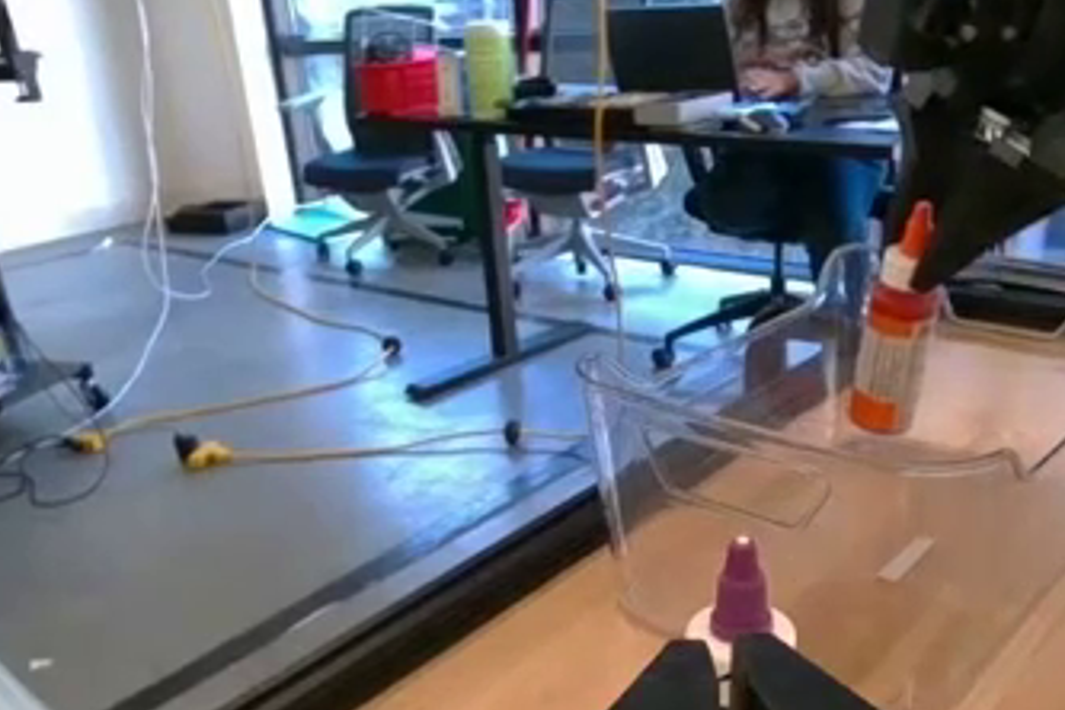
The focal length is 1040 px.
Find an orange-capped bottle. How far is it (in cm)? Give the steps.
Location: (900, 311)
Edge pixels: (876, 429), (929, 202)
Size in pixels = sqrt((929 - 876)**2 + (429 - 202)**2) = 233 px
Actual size ~ 11.3 cm
Depth = focal length * actual size / size in pixels = 1040 * 11.3 / 233 = 50.4 cm
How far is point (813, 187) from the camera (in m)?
2.476
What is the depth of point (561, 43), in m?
3.613
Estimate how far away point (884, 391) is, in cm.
51.4
